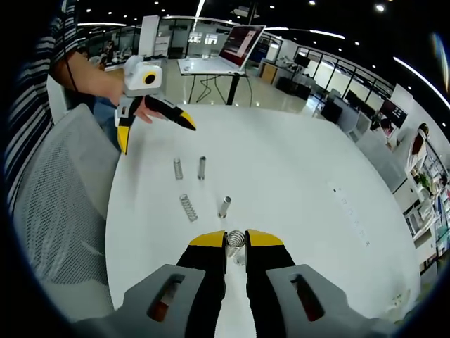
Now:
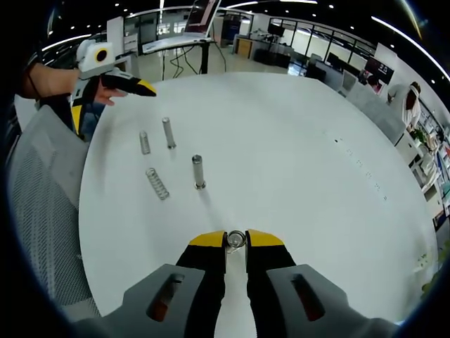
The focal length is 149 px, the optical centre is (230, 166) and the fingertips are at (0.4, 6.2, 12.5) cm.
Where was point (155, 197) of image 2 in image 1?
[186, 218]
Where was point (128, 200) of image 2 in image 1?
[161, 215]
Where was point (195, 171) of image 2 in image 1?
[221, 205]
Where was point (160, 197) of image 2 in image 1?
[190, 219]
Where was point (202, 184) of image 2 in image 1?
[224, 214]
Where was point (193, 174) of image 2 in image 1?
[217, 204]
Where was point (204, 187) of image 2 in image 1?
[224, 217]
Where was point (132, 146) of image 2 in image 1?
[166, 168]
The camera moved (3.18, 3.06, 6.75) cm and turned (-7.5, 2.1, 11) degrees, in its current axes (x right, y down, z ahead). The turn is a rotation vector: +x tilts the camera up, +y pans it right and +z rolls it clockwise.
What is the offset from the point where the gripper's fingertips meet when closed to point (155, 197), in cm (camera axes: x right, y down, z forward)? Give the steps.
In image 1: (186, 218)
Lens distortion: too large to triangulate
Depth by eye ≈ 18.5 cm
Right of the camera ≈ -10.4 cm
Down from the camera ≈ 4.4 cm
From the fingertips = (right, down, depth) - fingertips = (-10.4, 4.4, 18.5) - (0.4, 6.2, 12.5) = (-10.8, -1.8, 6.0) cm
Between the fingers? no
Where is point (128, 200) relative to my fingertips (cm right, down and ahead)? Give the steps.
In image 1: (161, 215)
Lens distortion: too large to triangulate
Depth by eye ≈ 17.4 cm
Right of the camera ≈ -14.8 cm
Down from the camera ≈ 4.9 cm
From the fingertips = (right, down, depth) - fingertips = (-14.8, 4.9, 17.4) - (0.4, 6.2, 12.5) = (-15.2, -1.3, 4.9) cm
Between the fingers? no
